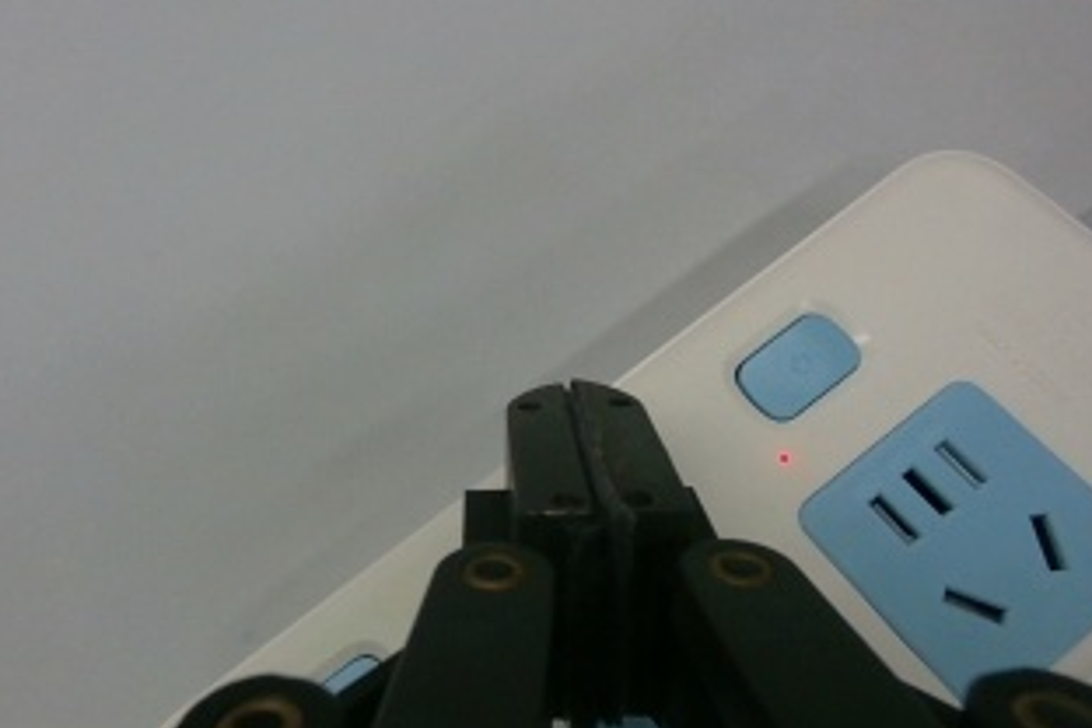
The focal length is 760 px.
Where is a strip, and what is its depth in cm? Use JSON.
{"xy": [992, 309], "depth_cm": 11.7}
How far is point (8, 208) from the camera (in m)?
0.185
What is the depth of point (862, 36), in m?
0.175
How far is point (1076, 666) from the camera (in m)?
0.099
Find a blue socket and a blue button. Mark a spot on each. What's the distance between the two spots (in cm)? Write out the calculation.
Blue socket: pixel (978, 537), depth ≈ 10.6 cm
Blue button: pixel (796, 362), depth ≈ 11.7 cm
Difference in the image plane ≈ 3.3 cm
Depth difference = 11.7 − 10.6 = 1.1 cm
Distance = √(difference in the image plane² + depth difference²) = √(3.3² + 1.1²) = 3.5 cm
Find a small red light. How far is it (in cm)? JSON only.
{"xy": [785, 456], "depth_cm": 11.2}
